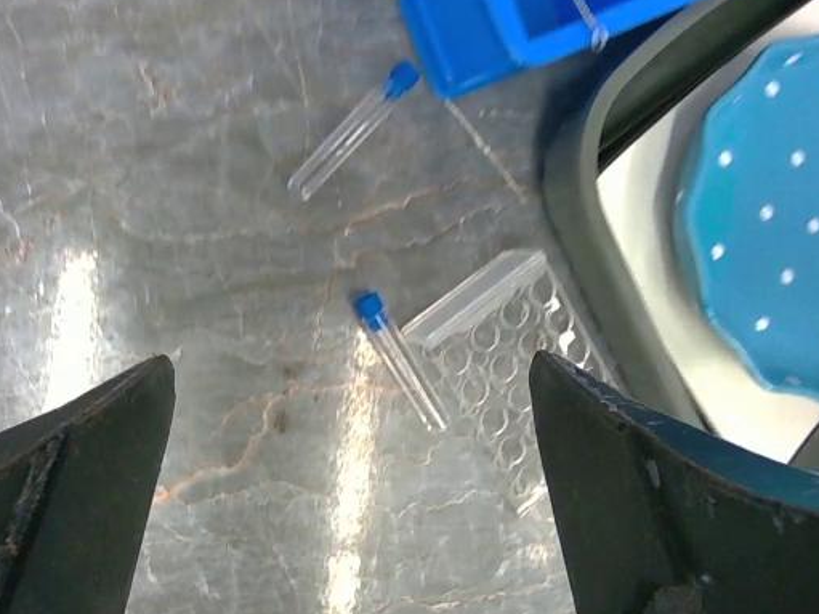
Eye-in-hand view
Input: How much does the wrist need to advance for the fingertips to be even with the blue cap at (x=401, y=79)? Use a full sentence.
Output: Ignoring sideways offset, the blue cap at (x=401, y=79) is ahead of the fingertips along the gripper's pointing direction by 197 mm.
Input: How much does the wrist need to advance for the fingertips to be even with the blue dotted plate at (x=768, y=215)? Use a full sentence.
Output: Ignoring sideways offset, the blue dotted plate is ahead of the fingertips along the gripper's pointing direction by 161 mm.
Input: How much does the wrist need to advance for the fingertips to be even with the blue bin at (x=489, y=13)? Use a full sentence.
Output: Ignoring sideways offset, the blue bin at (x=489, y=13) is ahead of the fingertips along the gripper's pointing direction by 157 mm.
